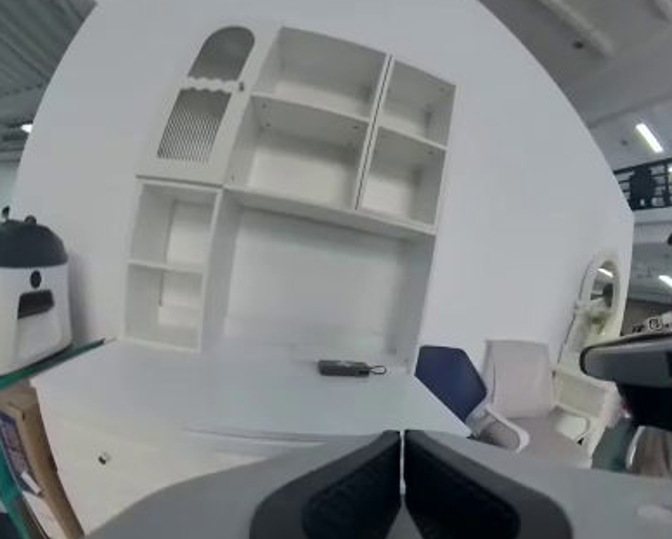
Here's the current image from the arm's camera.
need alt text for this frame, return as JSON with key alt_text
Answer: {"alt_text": "Wide-angle gripper view of a white desk with a hutch of mostly empty shelves, a small dark device on the desktop and chairs to the right"}
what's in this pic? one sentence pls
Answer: A fisheye view past black gripper fingers of a white desk and shelf unit against a white wall, with a dark gadget on the desktop, chairs on the right and a black-and-white appliance on the left.
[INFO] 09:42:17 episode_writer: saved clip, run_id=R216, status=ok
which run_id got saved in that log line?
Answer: R216
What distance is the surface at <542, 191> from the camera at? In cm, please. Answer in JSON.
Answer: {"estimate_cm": 119.6}
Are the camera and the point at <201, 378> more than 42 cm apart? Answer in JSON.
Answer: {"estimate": true}
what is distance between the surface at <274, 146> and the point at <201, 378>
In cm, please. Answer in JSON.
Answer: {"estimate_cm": 86.6}
